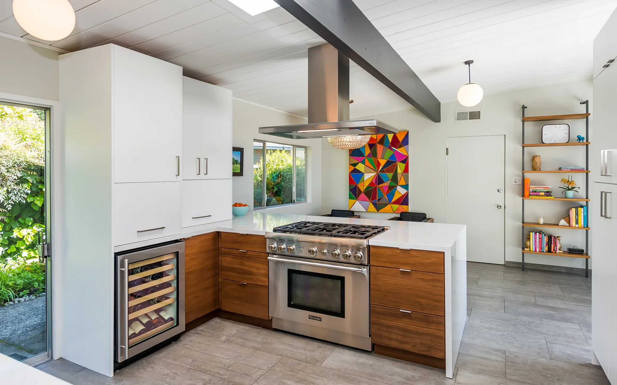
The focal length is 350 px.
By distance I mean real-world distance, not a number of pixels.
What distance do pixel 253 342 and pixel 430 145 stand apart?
4.37 meters

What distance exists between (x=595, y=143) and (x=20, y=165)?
393cm

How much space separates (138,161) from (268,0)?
140 cm

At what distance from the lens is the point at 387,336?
2.54 meters

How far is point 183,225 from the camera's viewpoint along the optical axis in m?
2.92

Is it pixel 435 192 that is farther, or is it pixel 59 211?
pixel 435 192

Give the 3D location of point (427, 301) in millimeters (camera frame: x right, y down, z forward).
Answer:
(809, 738, 2373)

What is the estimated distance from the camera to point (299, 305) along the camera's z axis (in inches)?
114

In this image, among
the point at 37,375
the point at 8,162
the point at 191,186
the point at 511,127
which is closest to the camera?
the point at 37,375

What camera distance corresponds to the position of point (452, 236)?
2682 mm

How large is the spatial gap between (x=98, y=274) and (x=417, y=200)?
16.1 ft

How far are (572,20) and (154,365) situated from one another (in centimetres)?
435

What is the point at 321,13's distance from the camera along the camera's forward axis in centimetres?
193

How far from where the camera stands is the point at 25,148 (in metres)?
2.45

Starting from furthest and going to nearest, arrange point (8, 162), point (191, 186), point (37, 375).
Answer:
point (191, 186) → point (8, 162) → point (37, 375)

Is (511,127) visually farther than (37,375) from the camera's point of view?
Yes

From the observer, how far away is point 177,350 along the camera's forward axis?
2.71 meters

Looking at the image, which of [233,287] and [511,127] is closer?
[233,287]

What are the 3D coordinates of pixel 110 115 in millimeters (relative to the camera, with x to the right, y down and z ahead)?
(-1313, -512, 2316)

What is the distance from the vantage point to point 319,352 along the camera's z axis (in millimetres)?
2670

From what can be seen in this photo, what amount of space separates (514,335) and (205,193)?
9.62ft

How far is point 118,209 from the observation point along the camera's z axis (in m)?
2.36

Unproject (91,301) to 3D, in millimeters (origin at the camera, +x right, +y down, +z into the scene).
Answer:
(-1518, 762, 2449)
